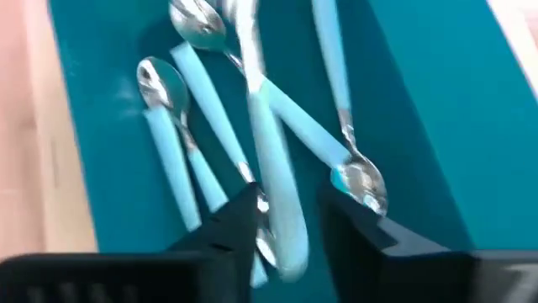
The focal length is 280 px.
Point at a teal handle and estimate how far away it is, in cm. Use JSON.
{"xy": [157, 116], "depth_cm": 17.5}
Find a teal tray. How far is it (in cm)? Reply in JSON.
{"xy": [114, 32], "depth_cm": 17.0}
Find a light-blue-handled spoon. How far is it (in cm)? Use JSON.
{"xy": [163, 87], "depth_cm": 17.5}
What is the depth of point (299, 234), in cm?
15.9
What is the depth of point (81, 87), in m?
0.126
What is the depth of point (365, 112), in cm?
17.2
